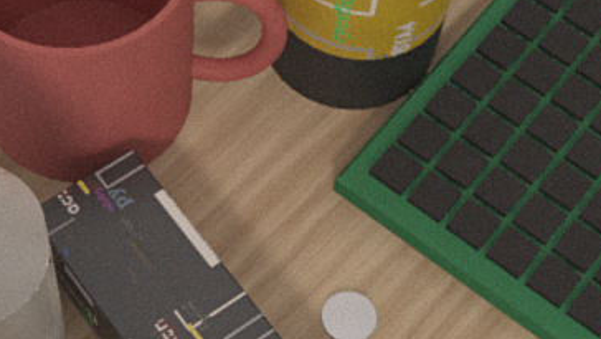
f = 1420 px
i need the depth for pixel (370, 103)
(in meters)
0.603
So how far is pixel (20, 118) from pixel (588, 23), in meters?
0.245
If you stretched a string from pixel (152, 167) straight to pixel (370, 103), how long would it be, in meters?
0.096
Determine whether pixel (63, 9) is positioned at a distance of less than 0.4 m from the camera. Yes or no?
No
Work out how far pixel (20, 118) is from the camera's viewpoint. (in meters)
0.542
